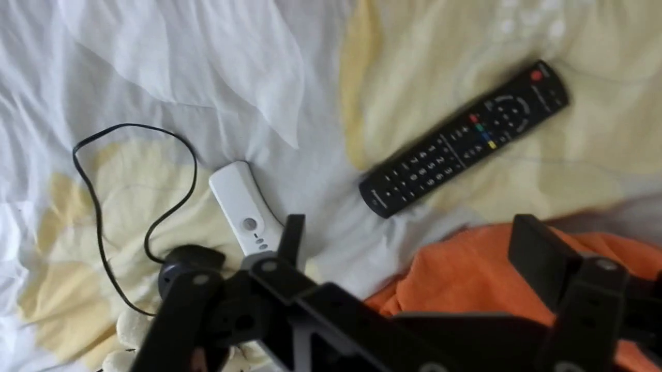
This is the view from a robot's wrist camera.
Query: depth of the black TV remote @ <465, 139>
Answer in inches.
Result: Around 14.3 inches.
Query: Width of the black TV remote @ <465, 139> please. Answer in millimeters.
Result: Around 51 millimeters.
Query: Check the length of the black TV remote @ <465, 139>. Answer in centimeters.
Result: Around 21.2 centimeters.
